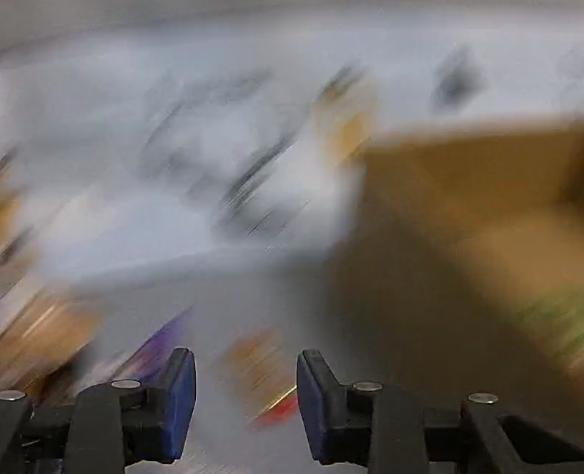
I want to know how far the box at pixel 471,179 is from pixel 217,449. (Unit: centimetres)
Roughly 29.1 centimetres.
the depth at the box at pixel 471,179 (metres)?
Close to 0.428 metres.
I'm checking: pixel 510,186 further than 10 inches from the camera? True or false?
True.
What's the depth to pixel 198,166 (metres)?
It's about 0.562 metres away.
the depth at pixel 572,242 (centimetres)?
Depth: 45.3 centimetres.
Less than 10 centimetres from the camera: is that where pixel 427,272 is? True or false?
False.
